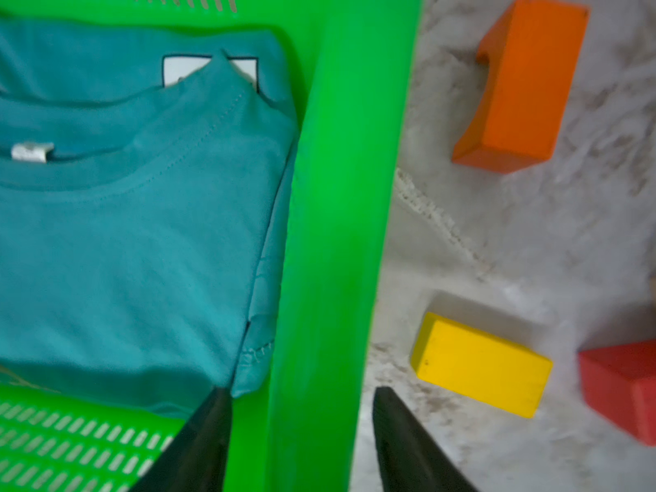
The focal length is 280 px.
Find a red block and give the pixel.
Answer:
(649, 388)

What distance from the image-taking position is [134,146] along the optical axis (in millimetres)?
121

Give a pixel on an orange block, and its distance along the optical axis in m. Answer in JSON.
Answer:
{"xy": [521, 85], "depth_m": 0.122}

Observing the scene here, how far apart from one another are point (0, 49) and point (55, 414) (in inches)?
6.96

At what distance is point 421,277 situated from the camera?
0.155m

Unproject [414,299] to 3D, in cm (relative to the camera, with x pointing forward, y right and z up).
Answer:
(15.6, 4.6, -2.7)

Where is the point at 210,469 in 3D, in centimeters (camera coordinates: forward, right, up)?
(7.4, -3.3, -5.8)

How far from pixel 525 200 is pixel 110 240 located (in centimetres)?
21.0

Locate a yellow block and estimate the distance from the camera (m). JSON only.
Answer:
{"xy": [478, 366], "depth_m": 0.143}

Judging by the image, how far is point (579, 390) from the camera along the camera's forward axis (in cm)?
15.9

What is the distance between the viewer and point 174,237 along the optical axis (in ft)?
0.401

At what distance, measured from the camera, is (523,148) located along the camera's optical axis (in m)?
0.123

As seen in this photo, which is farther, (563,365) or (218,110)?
(563,365)

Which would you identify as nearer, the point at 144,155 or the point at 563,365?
the point at 144,155

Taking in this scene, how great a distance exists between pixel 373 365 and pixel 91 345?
0.144 m

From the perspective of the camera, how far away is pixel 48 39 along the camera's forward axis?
129mm

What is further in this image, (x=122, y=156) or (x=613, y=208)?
(x=613, y=208)

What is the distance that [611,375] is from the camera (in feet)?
0.460

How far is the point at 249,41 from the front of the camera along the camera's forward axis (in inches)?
5.05

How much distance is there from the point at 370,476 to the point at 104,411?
147mm
